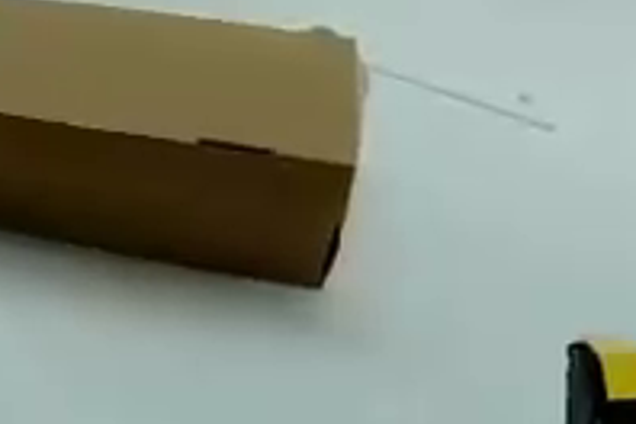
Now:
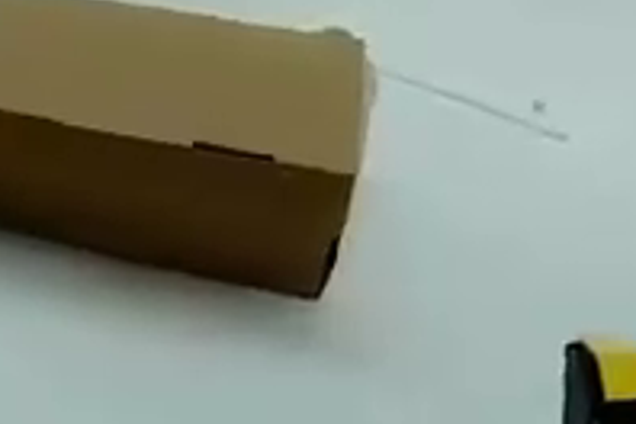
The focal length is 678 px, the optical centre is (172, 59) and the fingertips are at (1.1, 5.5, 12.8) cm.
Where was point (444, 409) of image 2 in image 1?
[448, 393]
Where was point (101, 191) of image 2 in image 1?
[105, 189]
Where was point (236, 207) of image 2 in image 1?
[237, 202]
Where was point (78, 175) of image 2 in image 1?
[83, 174]
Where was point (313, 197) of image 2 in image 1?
[312, 190]
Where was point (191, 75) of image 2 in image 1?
[190, 76]
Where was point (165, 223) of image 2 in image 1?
[169, 219]
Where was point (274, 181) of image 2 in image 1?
[274, 173]
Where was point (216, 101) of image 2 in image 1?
[217, 99]
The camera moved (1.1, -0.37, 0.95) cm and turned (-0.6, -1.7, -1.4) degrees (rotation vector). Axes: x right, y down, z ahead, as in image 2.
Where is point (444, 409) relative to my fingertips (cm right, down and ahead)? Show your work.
Same point in image 1: (448, 393)
Lens distortion: too large to triangulate
Depth ≈ 28.6 cm
Right of the camera ≈ 13.6 cm
Down from the camera ≈ 17.5 cm
Offset = (right, down, depth) − fingertips = (13.6, 17.5, 28.6) − (1.1, 5.5, 12.8) = (12.5, 12.0, 15.8) cm
Would the fingertips close on that exact spot? no
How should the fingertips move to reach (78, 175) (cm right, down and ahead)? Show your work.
Same point in image 1: (83, 174)
Lens distortion: small
Without the rotation = (83, 174) rotated by (0.6, 1.7, 1.4) degrees = (101, 164)
Parallax in x = 101 − 78 = 23 px
Pixels from centre = 101 − 172 = -71 px
Depth = (focal length × move right − pixels from centre × move ahead) ÷ parallax = (678 × 1.1 − (-71) × 0.95) ÷ 23 = (745.8 − (-67.45)) ÷ 23 = 813.25 ÷ 23 = 35.4 cm
Right of the camera = (x − centre x) × depth ÷ focal length = (78 − 172) × 35.4 ÷ 678 = -4.9 cm
Down from the camera = (y − centre y) × depth ÷ focal length = (175 − 59) × 35.4 ÷ 678 = 6.1 cm
Offset = (right, down, depth) − fingertips = (-4.9, 6.1, 35.4) − (1.1, 5.5, 12.8) = (-6.0, 0.6, 22.6) cm
Would the fingertips close on that exact spot? no
